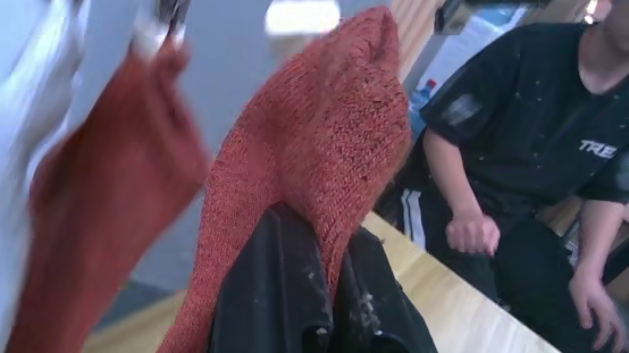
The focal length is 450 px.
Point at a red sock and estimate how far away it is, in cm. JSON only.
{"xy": [319, 141], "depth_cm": 8.2}
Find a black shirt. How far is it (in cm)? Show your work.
Position in the image: (539, 141)
Edge pixels: (517, 28), (537, 209)
Size in pixels = sqrt((537 - 517)^2 + (209 - 28)^2) = 182 px
Physical size ≈ 41.0 cm
Depth = focal length * physical size / size in pixels = 450 * 41.0 / 182 = 101.4 cm
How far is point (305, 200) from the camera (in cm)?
7.9
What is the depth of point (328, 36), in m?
0.099
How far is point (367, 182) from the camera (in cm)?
7.6
